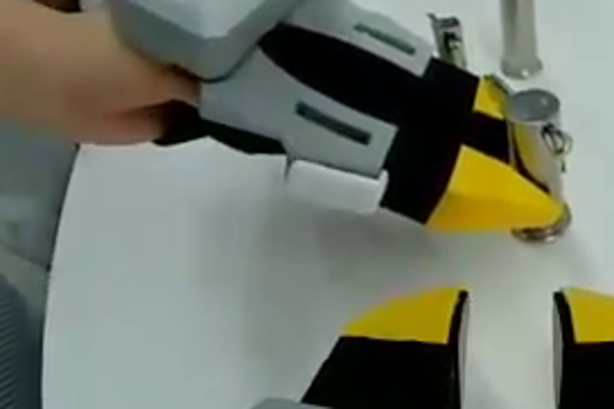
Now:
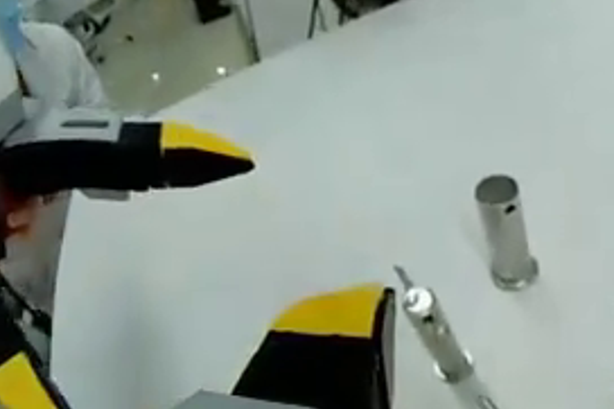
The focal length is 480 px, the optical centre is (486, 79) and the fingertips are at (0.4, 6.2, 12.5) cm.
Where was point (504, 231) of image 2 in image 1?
[518, 25]
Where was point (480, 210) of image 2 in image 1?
[498, 3]
